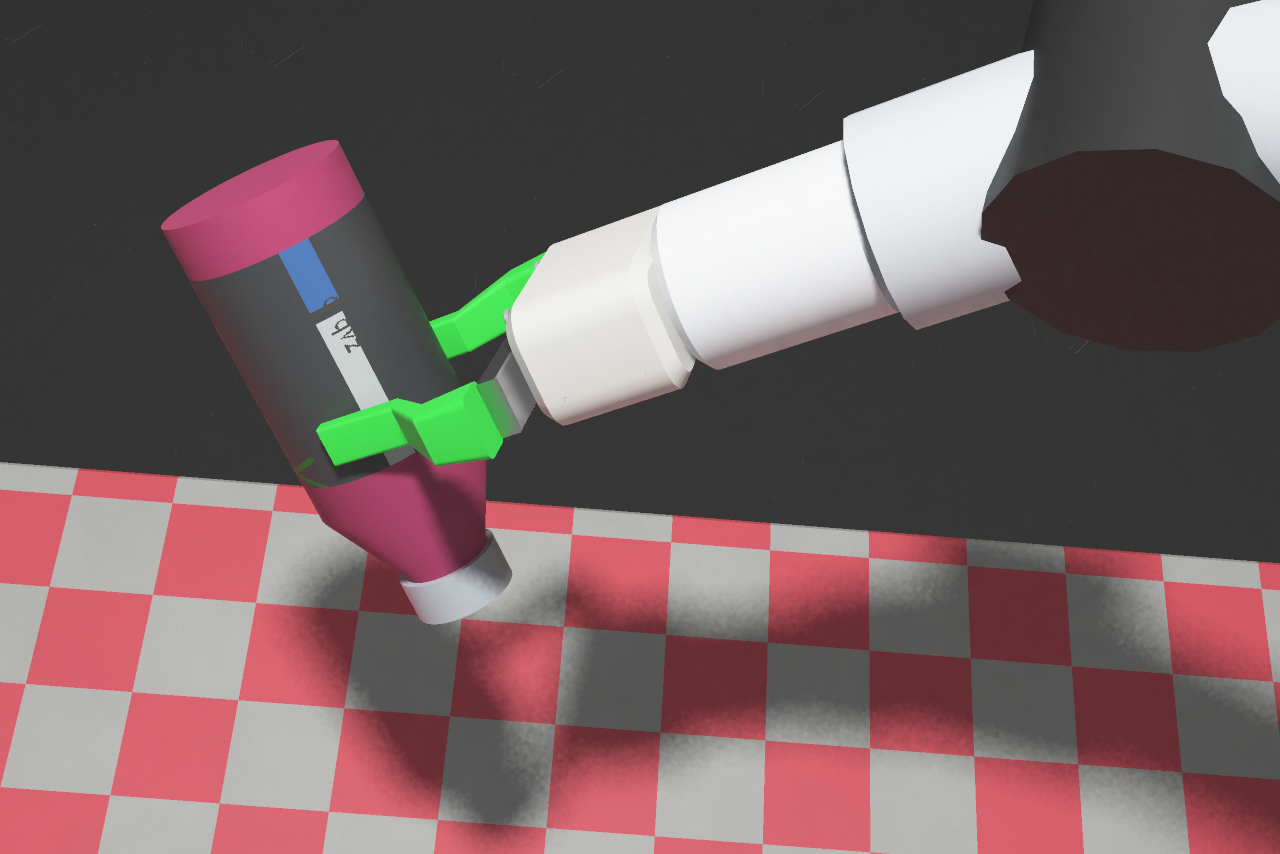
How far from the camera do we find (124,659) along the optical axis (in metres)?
0.736

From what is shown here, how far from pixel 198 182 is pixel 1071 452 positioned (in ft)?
3.239

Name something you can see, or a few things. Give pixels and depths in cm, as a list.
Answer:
- bottle (339, 356): 45.5 cm

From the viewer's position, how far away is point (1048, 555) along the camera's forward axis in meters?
0.786

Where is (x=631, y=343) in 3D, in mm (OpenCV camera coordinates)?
(-2, -21, 430)

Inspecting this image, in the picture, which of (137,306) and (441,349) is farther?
(137,306)

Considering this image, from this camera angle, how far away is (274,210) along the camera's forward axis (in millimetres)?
441

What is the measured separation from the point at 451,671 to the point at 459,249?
3.954 feet

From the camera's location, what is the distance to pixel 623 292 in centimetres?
42.6

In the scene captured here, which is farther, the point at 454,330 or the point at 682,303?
the point at 454,330

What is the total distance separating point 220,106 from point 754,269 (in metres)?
1.667

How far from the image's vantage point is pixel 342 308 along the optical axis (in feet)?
1.484

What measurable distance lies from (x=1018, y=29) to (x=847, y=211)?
70.52 inches

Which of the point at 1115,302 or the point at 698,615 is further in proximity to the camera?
the point at 698,615

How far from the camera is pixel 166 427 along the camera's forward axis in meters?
1.777

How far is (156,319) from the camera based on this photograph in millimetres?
1839

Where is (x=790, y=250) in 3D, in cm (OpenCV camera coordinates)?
(3.6, -4.2, 42.1)

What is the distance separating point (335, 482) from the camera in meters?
0.470
